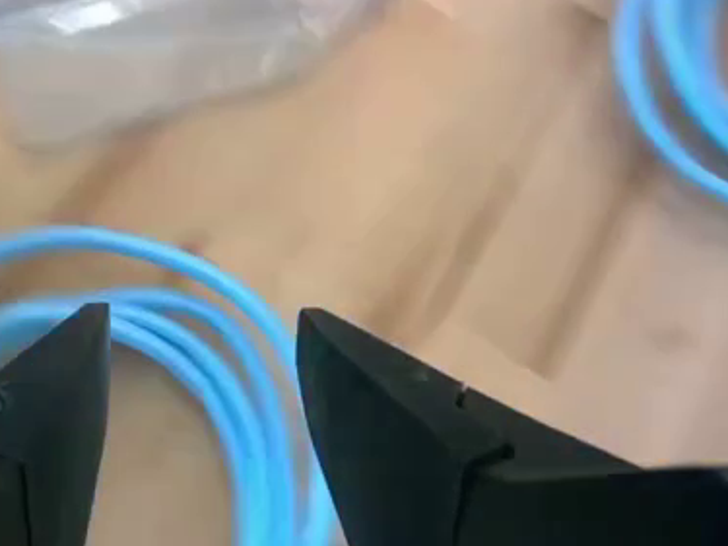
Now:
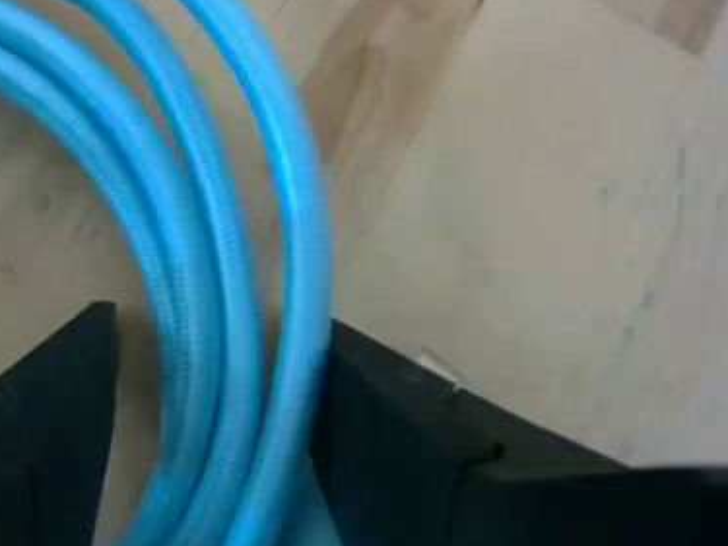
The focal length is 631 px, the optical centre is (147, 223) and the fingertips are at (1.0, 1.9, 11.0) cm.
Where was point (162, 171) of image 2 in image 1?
[253, 427]
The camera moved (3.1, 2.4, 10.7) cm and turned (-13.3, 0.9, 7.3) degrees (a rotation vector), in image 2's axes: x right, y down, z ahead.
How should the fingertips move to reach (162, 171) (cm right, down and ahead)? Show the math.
Match in image 1: (253, 427)
Lens distortion: small
Corrected for the turn = (253, 427) rotated by (13.3, -0.9, -7.3) degrees = (253, 260)
Parallax in x = 253 - 162 = 91 px
Pixels from centre = 253 - 147 = 106 px
Depth = (focal length · move right - pixels from centre · move ahead) / parallax = (631 · 3.1 - 106 · 10.7) / 91 = (1956.1 - 1134.2) / 91 = 821.9 / 91 = 9.0 cm
Right of the camera = (x - centre x) · depth / focal length = (162 - 147) · 9.0 / 631 = 0.2 cm
Down from the camera = (y - centre y) · depth / focal length = (171 - 223) · 9.0 / 631 = -0.7 cm
From the fingertips = (right, down, depth) - fingertips = (0.2, -0.7, 9.0) - (1.0, 1.9, 11.0) = (-0.8, -2.6, -2.0) cm
Would the fingertips close on that exact spot? no
